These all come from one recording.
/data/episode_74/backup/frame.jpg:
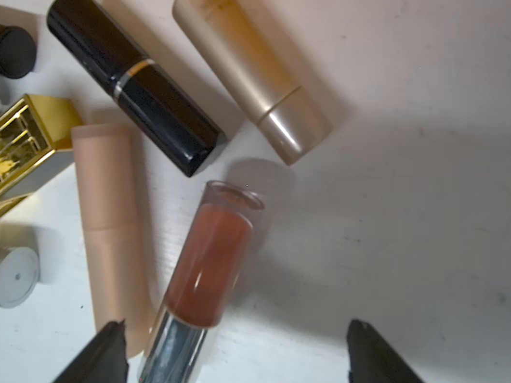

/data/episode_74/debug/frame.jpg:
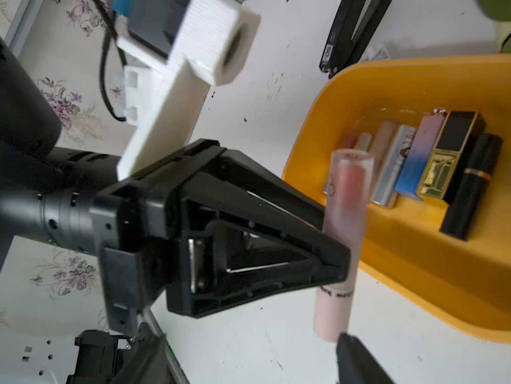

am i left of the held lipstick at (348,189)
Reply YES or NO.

YES.

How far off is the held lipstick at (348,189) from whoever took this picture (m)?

0.138 m.

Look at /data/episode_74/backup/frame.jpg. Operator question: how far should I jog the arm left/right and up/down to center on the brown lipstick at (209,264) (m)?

Left by 0.008 m; up by 0.009 m.

